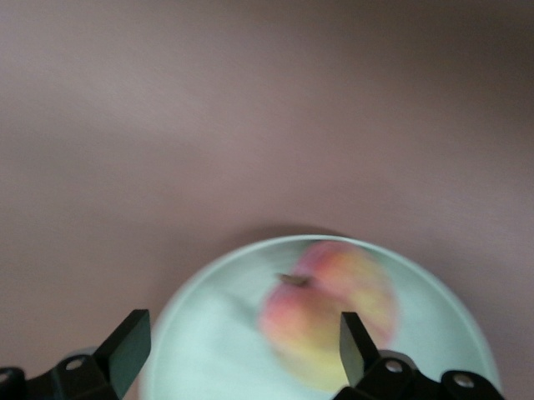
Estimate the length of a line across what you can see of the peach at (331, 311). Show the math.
Actual size ≈ 8.4 cm
Endpoints: (282, 359), (380, 265)
Size in the image = √((380 − 282)² + (359 − 265)²) = 136 px
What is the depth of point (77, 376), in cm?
10.0
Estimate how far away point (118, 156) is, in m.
0.234
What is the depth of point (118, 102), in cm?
23.2
